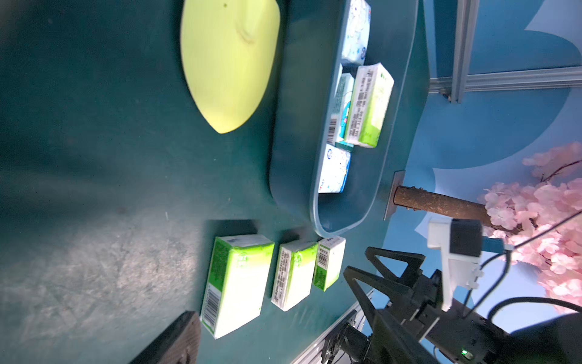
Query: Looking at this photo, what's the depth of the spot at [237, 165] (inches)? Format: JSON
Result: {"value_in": 6.8}
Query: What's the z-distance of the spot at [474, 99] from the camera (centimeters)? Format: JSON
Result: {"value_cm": 68.1}
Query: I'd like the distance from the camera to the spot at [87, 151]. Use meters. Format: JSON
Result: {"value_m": 0.102}
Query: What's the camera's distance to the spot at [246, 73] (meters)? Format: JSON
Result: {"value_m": 0.152}
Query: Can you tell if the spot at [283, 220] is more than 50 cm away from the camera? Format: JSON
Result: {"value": false}
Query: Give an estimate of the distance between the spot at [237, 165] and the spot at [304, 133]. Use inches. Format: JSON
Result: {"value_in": 2.4}
